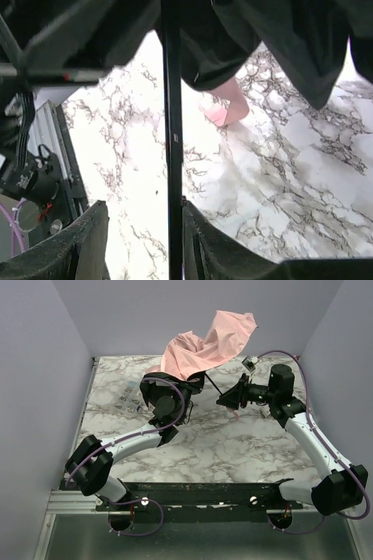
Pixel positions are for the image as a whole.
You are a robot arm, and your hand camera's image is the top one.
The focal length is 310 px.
**Question:** How far does the shaft @ x=171, y=134 sit from the gripper fingertips? (Unit: inches) Tell me briefly.
**Answer:** The fingertips are 1.6 in from the shaft @ x=171, y=134.

